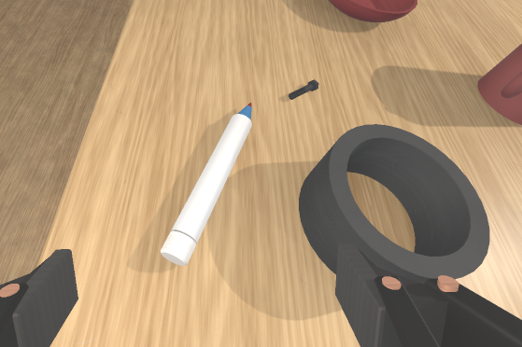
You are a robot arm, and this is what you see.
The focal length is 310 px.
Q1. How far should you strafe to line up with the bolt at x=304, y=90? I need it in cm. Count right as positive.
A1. 8.0

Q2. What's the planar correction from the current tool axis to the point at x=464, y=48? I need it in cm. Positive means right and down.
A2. (31.1, -8.6)

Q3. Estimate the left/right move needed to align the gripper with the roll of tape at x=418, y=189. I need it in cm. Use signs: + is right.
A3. 14.5

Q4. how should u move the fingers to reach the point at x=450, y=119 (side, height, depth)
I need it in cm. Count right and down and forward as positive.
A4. (23.0, -1.4, 20.7)

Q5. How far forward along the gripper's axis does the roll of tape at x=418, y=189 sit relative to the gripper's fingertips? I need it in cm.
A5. 11.3

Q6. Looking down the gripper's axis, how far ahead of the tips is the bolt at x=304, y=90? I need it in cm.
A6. 19.1

